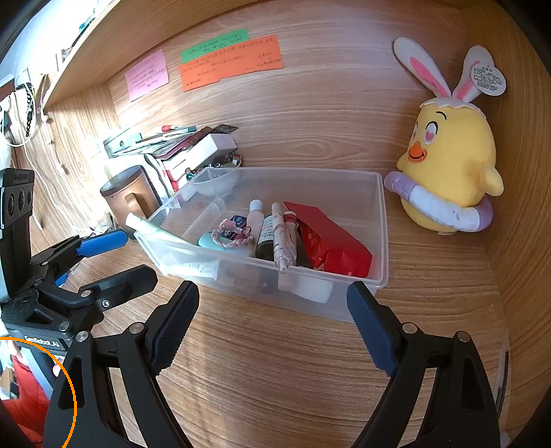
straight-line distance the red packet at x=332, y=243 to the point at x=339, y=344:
9 cm.
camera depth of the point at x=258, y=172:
29 cm.
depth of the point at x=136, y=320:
21 cm.
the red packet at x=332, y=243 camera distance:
18 cm.
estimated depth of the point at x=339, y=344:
16 cm.
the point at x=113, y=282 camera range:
10 cm.
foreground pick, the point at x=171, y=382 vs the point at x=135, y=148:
The point at x=171, y=382.
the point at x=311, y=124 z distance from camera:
33 cm.
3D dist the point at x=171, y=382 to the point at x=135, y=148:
40 cm.
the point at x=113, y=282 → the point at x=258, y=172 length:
23 cm.
